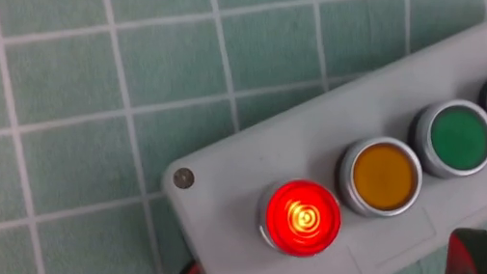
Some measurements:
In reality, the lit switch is 2.5cm wide.
